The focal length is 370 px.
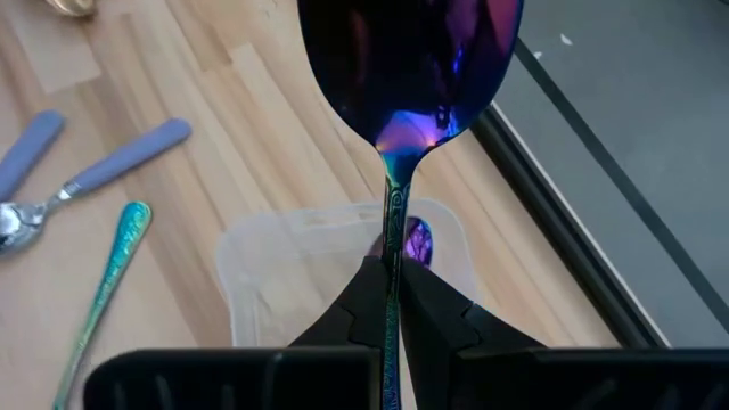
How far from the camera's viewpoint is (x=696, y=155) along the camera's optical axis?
1442 mm

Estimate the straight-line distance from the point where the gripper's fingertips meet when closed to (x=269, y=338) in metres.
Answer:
0.178

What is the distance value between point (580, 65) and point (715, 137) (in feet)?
2.054

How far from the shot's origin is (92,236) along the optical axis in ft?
0.832

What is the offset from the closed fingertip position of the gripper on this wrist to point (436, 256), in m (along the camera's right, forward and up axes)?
(0.049, 0.183, -0.021)

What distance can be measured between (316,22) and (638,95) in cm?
185.1

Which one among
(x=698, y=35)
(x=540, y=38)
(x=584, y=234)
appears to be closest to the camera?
(x=584, y=234)

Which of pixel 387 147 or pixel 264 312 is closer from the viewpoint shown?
pixel 387 147

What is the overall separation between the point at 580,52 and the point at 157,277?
1757 mm

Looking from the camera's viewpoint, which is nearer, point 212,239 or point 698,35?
point 212,239

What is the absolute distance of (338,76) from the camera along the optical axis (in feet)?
0.278

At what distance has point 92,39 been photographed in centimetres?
29.4

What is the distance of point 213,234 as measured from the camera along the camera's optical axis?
26.8 cm

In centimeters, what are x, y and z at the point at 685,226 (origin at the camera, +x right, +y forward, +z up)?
(119.4, 134.5, -6.9)

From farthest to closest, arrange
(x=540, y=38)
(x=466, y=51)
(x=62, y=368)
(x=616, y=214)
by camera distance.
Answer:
1. (x=540, y=38)
2. (x=616, y=214)
3. (x=62, y=368)
4. (x=466, y=51)

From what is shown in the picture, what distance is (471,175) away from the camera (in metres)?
0.318

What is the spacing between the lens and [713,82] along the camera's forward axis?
156.6 centimetres

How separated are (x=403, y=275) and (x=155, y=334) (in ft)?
0.726

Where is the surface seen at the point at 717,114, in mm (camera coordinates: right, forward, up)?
(1477, 1517, 387)

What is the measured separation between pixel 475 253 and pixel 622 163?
1.412 metres

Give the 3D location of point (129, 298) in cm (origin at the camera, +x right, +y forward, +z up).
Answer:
(-15.8, 24.7, -6.2)

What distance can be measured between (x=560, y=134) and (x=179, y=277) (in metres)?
1.423

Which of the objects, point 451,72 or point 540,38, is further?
point 540,38

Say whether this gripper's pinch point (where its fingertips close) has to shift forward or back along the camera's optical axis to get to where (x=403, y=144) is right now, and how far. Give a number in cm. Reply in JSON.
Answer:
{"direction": "back", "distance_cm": 2.0}

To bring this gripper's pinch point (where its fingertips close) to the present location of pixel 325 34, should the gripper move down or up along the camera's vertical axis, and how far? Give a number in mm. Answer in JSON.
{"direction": "up", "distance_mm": 57}

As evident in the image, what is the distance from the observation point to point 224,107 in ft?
0.975

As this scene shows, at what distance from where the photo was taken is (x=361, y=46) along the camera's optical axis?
0.267ft
